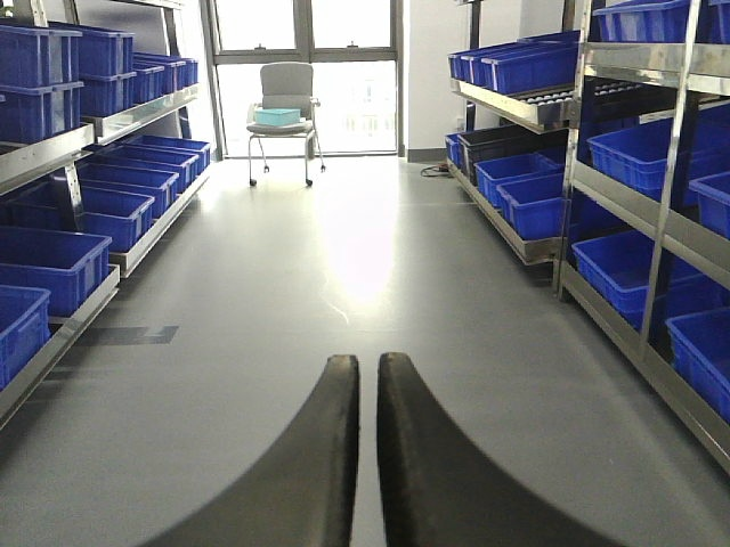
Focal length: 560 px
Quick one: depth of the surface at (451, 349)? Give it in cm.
approx. 199.0 centimetres
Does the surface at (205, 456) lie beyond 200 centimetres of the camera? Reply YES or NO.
NO
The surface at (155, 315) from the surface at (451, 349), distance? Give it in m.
approx. 1.200 metres
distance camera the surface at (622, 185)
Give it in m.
approx. 1.726 metres
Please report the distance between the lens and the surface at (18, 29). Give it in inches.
approx. 61.5 inches
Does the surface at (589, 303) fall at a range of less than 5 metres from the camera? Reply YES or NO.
YES
